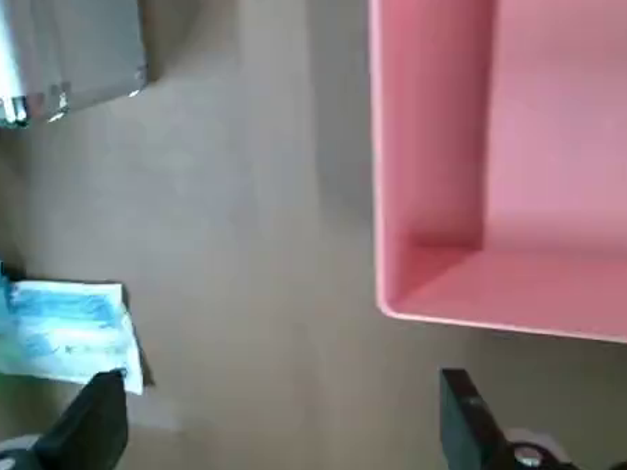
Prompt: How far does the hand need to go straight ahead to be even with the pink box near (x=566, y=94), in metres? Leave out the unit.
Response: 0.250

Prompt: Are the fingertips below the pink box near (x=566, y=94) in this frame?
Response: yes

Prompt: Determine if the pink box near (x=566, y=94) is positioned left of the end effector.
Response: no

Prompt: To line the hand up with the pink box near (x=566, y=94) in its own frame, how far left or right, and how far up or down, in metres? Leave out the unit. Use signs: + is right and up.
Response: (0.191, 0.094)

